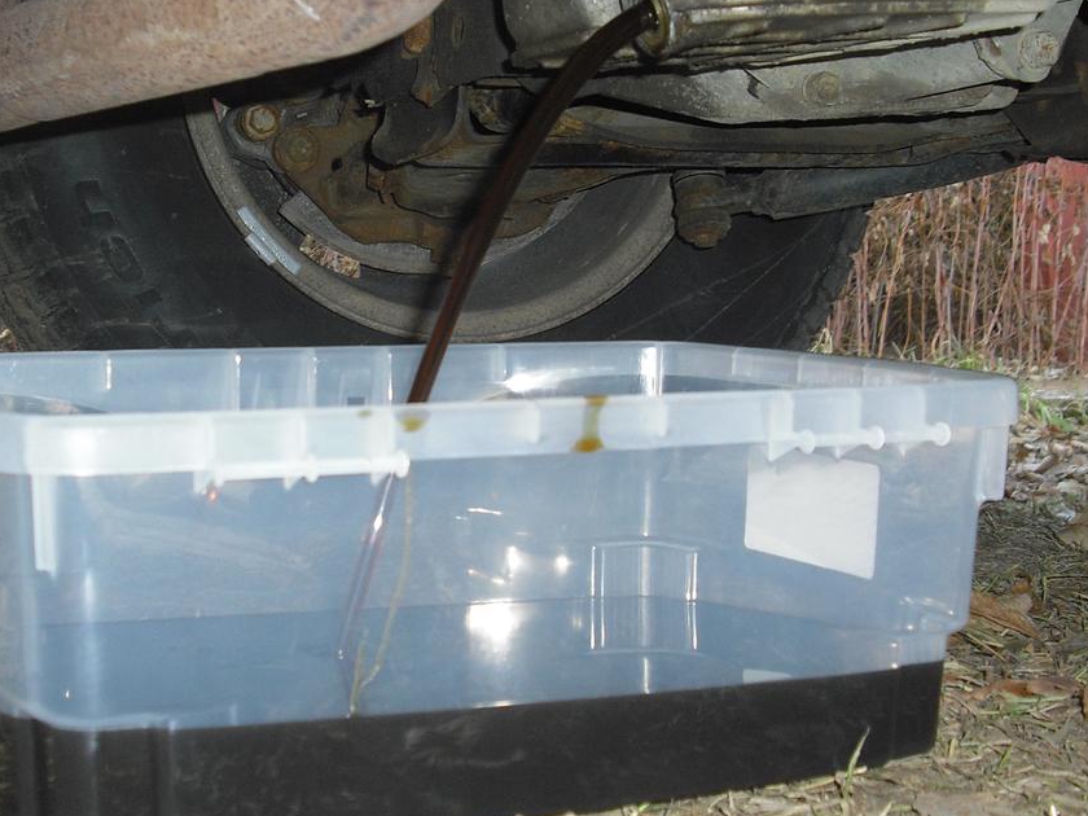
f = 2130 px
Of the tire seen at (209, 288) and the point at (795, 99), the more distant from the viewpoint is the tire seen at (209, 288).
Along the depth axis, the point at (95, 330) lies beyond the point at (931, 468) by 0.31 m.
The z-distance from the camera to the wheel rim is 1.49 m.
